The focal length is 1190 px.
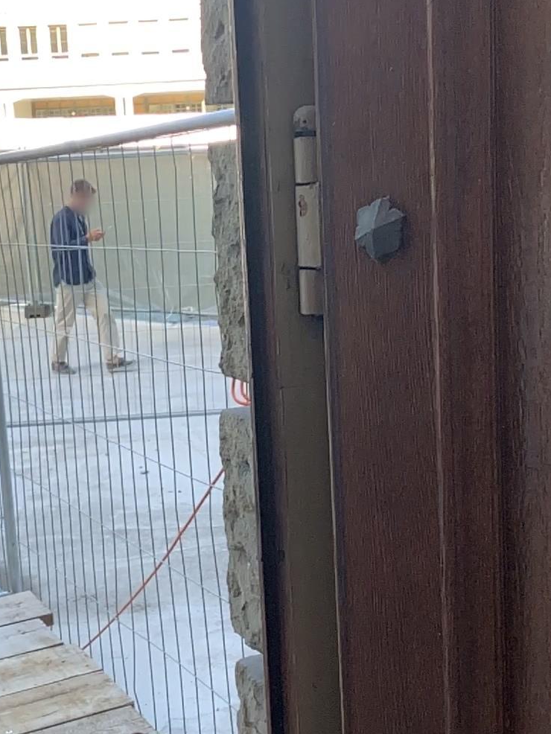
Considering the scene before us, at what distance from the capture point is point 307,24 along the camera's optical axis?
1.27 m

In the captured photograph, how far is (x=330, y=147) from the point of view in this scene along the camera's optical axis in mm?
1248

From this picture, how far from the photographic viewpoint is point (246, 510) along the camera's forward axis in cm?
145

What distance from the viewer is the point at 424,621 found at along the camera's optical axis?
1275 millimetres

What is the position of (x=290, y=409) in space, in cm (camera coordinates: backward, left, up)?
(-136, -2, -5)

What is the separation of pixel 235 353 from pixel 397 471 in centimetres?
26

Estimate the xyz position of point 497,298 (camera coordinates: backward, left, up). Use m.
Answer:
(-1.17, -0.22, 0.07)

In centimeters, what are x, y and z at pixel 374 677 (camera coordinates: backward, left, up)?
(-134, -11, -35)

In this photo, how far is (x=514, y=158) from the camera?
1.14 metres

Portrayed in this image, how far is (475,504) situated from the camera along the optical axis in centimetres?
122

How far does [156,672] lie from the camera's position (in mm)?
4418

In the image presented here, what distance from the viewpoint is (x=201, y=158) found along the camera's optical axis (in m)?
2.88

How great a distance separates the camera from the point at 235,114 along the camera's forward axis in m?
1.36
